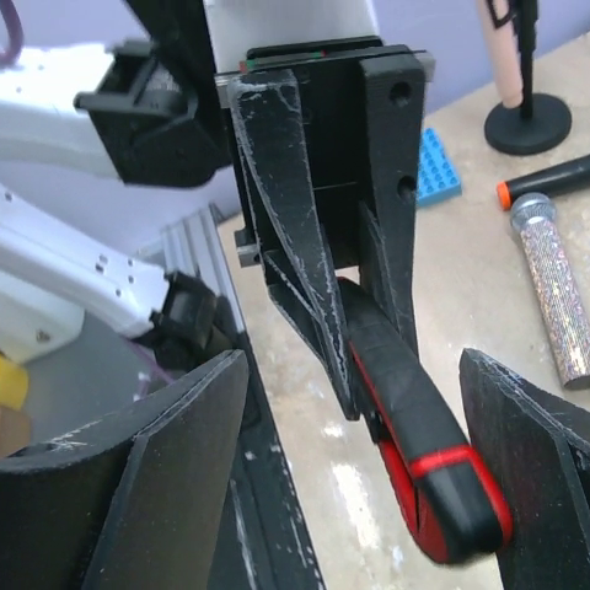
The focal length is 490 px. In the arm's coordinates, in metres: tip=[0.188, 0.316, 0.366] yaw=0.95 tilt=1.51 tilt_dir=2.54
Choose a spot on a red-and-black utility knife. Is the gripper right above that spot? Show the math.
Red-and-black utility knife: at (452, 504)
Spot straight below the gripper: (357, 370)
Error right in the picture ≈ 0.027 m
Error up in the picture ≈ -0.047 m
Picture right, in the arm's axes = (cos(yaw), sin(yaw)) = (cos(0.95), sin(0.95)) = (0.582, 0.813)
Picture up, in the arm's axes = (-sin(yaw), cos(yaw)) = (-0.813, 0.582)
Move = error right × picture right + error up × picture up = 0.027 × (0.582, 0.813) + (-0.047) × (-0.813, 0.582) = (0.054, -0.005) m
New position = tip + move = (0.188, 0.316) + (0.054, -0.005) = (0.242, 0.311) m
Distance to move = √(0.054² + (-0.005)²) = 0.054 m
Lined up (within 0.02 m)? 0.054 ≥ 0.02, so no
